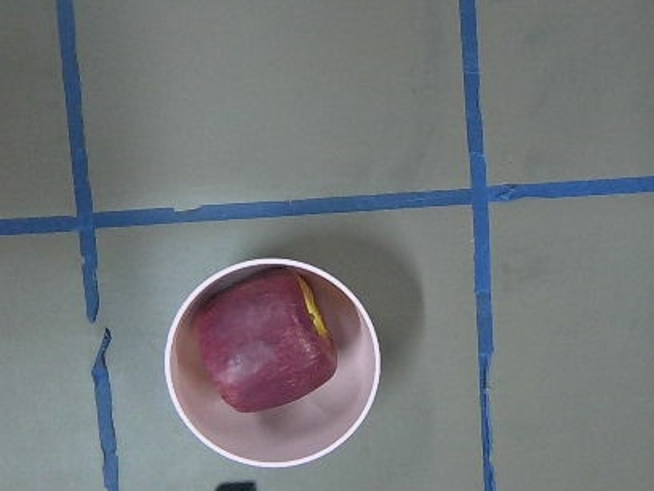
Width of the apple please. 0.070 m
